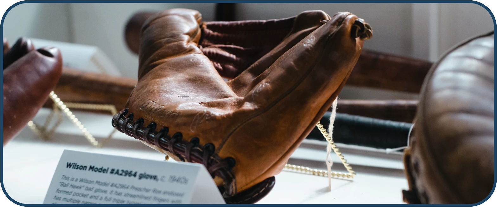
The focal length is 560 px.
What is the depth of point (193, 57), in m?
0.68
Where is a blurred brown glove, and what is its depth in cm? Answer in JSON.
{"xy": [454, 128], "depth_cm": 45.2}
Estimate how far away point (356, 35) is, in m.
0.53
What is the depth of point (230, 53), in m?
0.74
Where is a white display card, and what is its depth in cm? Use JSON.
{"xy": [128, 181], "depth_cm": 51.9}
